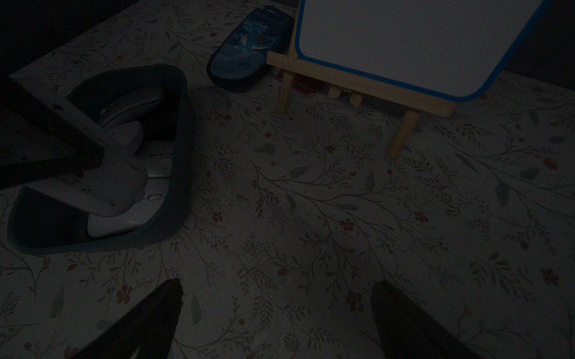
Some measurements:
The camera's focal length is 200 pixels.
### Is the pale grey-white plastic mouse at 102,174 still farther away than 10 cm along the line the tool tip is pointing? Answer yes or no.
no

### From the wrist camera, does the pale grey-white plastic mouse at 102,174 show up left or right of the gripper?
left

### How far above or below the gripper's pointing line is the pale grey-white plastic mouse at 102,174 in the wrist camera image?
1.8 cm up

